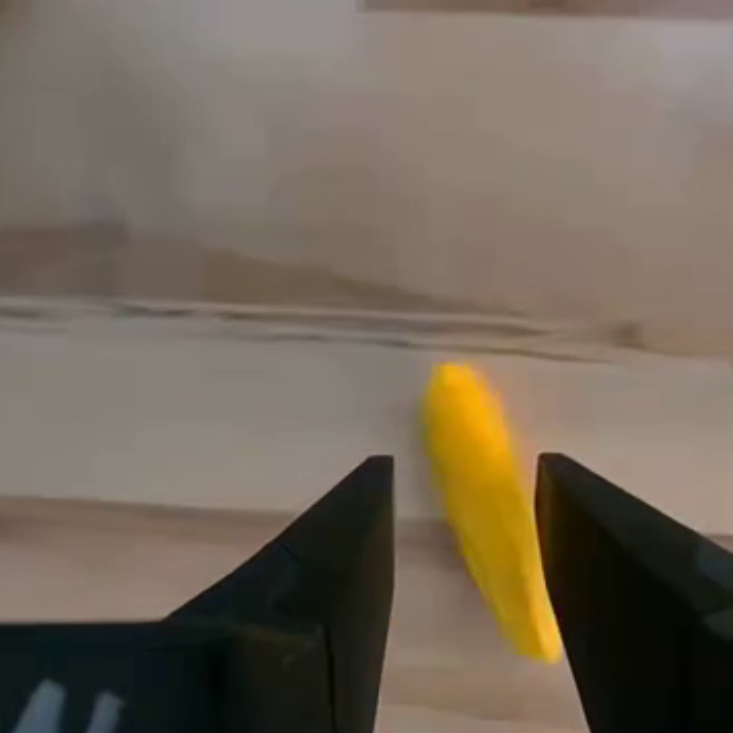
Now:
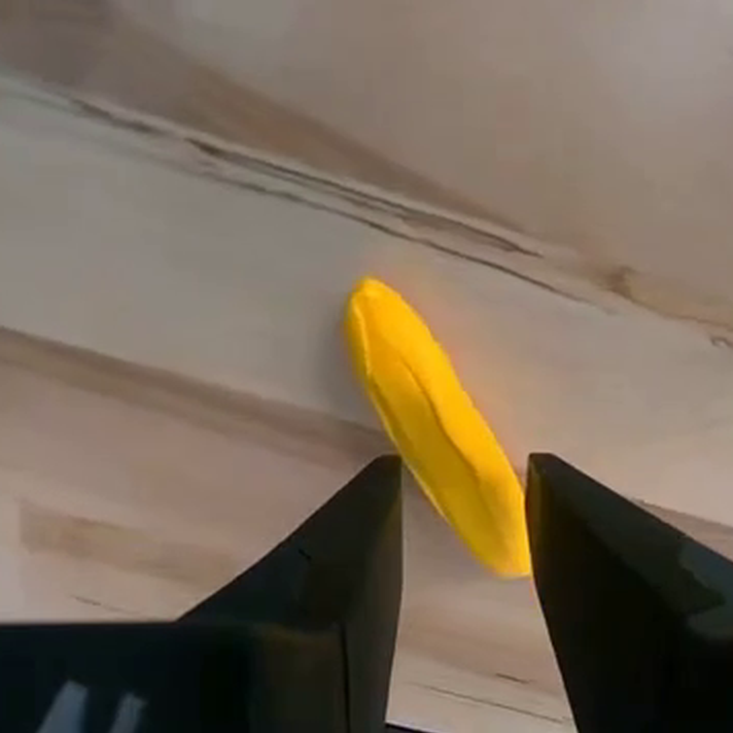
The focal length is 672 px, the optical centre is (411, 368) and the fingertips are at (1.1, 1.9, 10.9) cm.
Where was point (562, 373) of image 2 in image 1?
[604, 430]
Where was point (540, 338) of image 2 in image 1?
[573, 405]
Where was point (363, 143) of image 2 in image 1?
[369, 277]
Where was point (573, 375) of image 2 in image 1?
[615, 430]
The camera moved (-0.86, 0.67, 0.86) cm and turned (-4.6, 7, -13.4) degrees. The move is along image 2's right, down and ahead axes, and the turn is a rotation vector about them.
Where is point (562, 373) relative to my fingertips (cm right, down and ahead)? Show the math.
Same point in image 1: (604, 430)
Lens distortion: small
Corrected for the turn = (604, 430) rotated by (4.6, -7, 13.4) degrees = (505, 408)
Parallax in x = 505 - 562 = -57 px
Pixels from centre = 505 - 411 = 94 px
Depth = (focal length * move right - pixels from centre * move ahead) / parallax = (672 * (-0.86) - 94 * 0.86) / (-57) = (-577.92 - 80.84) / (-57) = -658.76 / (-57) = 11.6 cm
Right of the camera = (x - centre x) * depth / focal length = (562 - 411) * 11.6 / 672 = 2.6 cm
Down from the camera = (y - centre y) * depth / focal length = (373 - 368) * 11.6 / 672 = 0.1 cm
Offset = (right, down, depth) - fingertips = (2.6, 0.1, 11.6) - (1.1, 1.9, 10.9) = (1.5, -1.8, 0.7) cm
Between the fingers? maybe
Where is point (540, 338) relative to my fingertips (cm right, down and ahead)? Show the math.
Same point in image 1: (573, 405)
Lens distortion: small
Corrected for the turn = (573, 405) rotated by (4.6, -7, 13.4) degrees = (482, 377)
Parallax in x = 482 - 540 = -58 px
Pixels from centre = 482 - 411 = 71 px
Depth = (focal length * move right - pixels from centre * move ahead) / parallax = (672 * (-0.86) - 71 * 0.86) / (-58) = (-577.92 - 61.06) / (-58) = -638.98 / (-58) = 11.0 cm
Right of the camera = (x - centre x) * depth / focal length = (540 - 411) * 11.0 / 672 = 2.1 cm
Down from the camera = (y - centre y) * depth / focal length = (338 - 368) * 11.0 / 672 = -0.5 cm
Offset = (right, down, depth) - fingertips = (2.1, -0.5, 11.0) - (1.1, 1.9, 10.9) = (1.0, -2.4, 0.1) cm
Between the fingers? no
